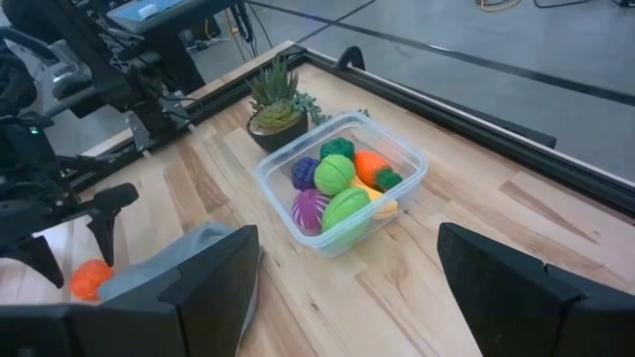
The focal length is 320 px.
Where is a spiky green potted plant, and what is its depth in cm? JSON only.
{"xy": [279, 123], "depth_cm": 48.9}
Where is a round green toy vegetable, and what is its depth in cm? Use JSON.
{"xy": [340, 147], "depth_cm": 43.3}
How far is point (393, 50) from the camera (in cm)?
261.7
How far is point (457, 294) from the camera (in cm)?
9.4
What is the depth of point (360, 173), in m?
0.417
